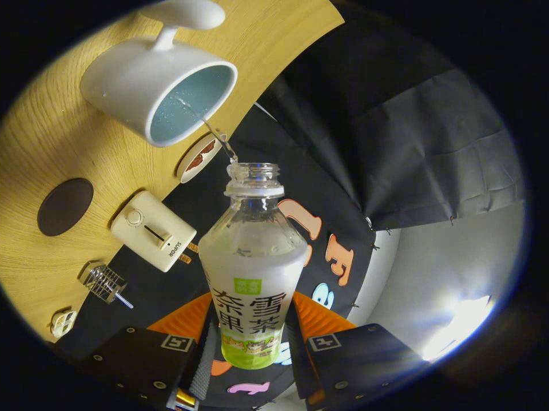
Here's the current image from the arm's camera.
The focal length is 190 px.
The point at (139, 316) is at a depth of thirty-six centimetres.
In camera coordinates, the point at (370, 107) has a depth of fifty-six centimetres.
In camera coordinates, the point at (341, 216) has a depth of ninety-seven centimetres.
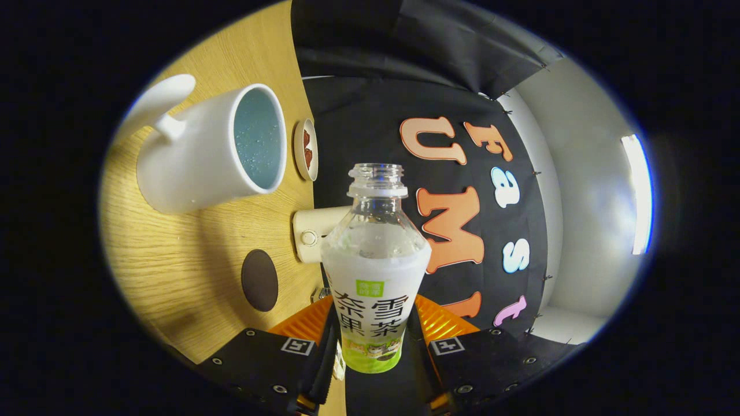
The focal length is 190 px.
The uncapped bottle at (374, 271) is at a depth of eight centimetres.
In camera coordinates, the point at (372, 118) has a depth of sixty-three centimetres.
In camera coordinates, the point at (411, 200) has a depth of sixty-two centimetres.
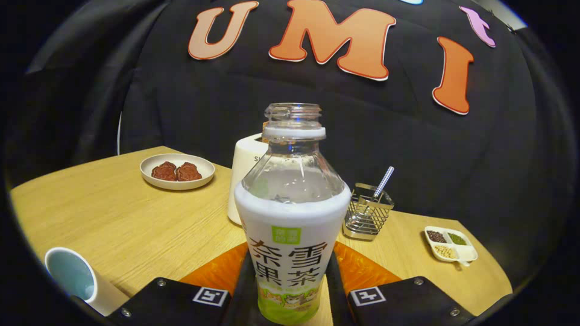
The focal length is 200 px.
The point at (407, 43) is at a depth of thirty-seven centimetres.
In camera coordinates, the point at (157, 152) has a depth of fifty-four centimetres.
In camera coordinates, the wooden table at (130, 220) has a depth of twenty-two centimetres.
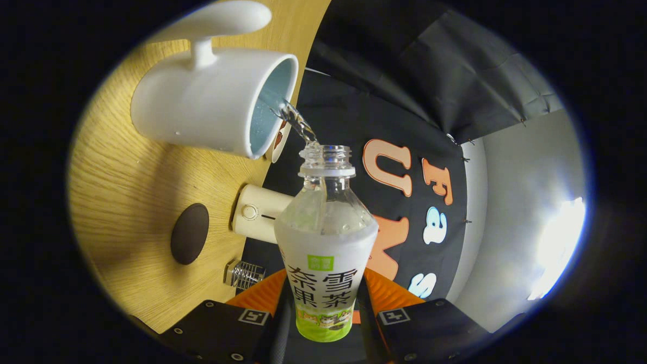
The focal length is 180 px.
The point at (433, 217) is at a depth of seventy-three centimetres.
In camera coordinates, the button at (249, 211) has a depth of thirty centimetres.
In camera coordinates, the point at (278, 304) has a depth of eight centimetres.
